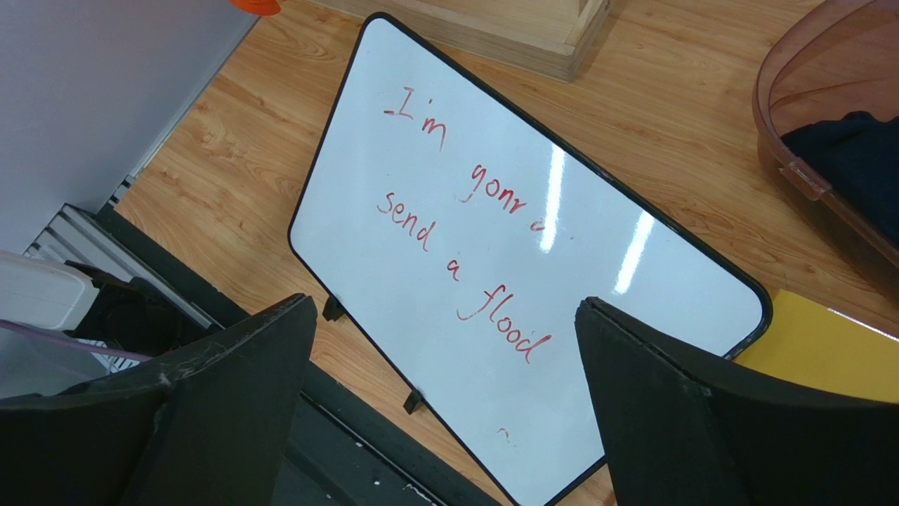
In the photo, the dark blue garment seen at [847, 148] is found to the right of the gripper.
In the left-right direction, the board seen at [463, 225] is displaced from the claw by 0.7 in to the right.
